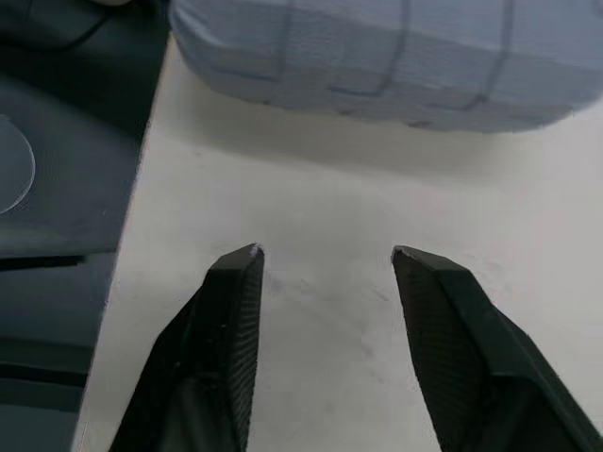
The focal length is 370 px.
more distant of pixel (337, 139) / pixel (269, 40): pixel (337, 139)
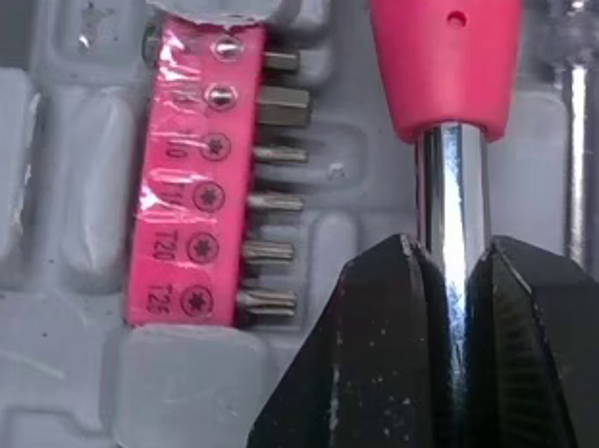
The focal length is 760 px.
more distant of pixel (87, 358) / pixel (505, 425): pixel (87, 358)
